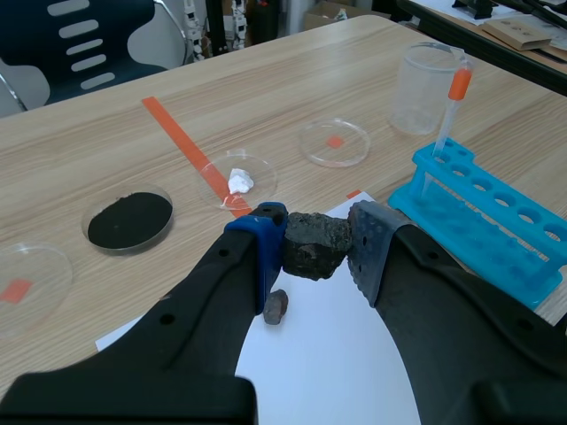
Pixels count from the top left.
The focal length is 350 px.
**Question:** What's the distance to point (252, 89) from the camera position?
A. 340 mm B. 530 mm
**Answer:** B.

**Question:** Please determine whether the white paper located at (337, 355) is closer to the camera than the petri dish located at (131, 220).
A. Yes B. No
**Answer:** A.

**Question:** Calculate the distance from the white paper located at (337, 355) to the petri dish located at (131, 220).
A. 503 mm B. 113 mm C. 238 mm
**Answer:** C.

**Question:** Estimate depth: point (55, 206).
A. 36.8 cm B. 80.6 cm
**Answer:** A.

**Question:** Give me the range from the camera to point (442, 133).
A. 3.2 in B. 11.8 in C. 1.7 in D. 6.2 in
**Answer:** B.

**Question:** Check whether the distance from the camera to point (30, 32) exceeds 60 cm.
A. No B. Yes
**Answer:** B.

